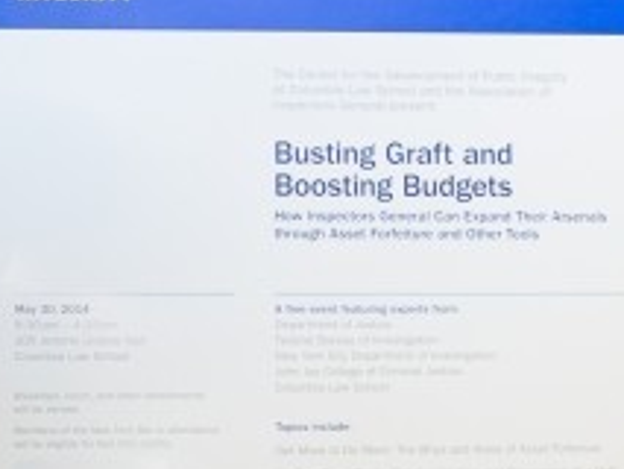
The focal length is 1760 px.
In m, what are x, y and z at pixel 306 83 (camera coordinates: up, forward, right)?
(0.17, 1.99, -0.01)

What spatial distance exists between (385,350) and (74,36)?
49 centimetres

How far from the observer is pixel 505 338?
1958mm

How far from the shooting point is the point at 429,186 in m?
1.98

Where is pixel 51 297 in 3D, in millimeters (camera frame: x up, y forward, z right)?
(-69, 1913, -284)

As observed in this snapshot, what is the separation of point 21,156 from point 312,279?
346mm

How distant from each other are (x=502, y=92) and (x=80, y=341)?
0.55m

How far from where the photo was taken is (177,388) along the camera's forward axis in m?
1.91

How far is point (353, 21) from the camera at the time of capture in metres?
2.00

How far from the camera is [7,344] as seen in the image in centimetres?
190

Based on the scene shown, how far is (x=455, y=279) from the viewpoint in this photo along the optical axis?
6.45 feet

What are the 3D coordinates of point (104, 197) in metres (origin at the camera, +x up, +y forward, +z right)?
(0.04, 1.94, -0.23)

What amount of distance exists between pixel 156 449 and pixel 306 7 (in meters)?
0.52

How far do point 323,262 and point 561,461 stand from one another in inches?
13.6

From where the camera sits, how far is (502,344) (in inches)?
77.0

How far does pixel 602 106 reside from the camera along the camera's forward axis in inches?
79.3

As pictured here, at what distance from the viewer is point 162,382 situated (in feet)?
6.28

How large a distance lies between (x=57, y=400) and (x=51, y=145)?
0.28 meters
